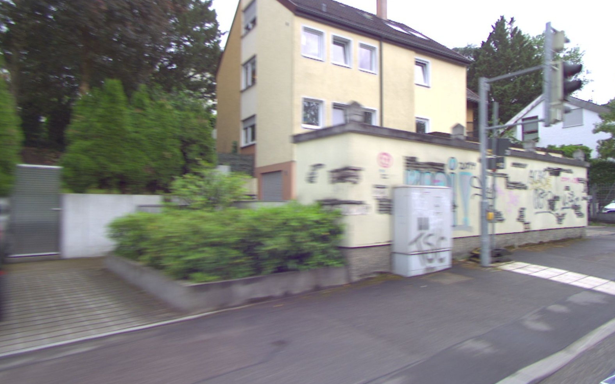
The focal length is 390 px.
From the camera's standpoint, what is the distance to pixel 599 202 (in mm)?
21221

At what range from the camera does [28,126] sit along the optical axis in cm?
2490

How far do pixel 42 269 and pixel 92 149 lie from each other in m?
3.00

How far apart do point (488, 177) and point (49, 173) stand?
946 centimetres

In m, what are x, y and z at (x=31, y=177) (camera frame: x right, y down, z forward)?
(-6.26, -0.32, 8.72)

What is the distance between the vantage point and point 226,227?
211 inches

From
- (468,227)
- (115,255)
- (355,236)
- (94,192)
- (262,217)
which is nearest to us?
(262,217)

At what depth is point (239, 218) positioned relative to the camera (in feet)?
18.3

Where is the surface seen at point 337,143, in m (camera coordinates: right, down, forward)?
(0.50, -0.77, 6.38)

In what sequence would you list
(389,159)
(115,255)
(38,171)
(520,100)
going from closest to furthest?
(389,159) → (115,255) → (38,171) → (520,100)

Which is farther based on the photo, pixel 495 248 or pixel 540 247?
pixel 540 247

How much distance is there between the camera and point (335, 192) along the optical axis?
638cm

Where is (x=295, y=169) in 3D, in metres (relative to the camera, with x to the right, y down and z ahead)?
(-0.22, -0.40, 7.26)

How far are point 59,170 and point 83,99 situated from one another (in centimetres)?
186

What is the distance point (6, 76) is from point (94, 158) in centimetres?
243

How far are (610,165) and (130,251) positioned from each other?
28.3m

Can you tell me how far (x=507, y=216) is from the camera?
8.73 metres

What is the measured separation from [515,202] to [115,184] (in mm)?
9925

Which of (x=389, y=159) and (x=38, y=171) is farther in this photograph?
(x=38, y=171)

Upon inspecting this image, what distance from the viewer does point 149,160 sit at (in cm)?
1014

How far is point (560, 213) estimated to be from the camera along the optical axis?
34.3ft

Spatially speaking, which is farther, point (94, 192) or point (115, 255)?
point (94, 192)

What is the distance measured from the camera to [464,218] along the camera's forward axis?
785 cm
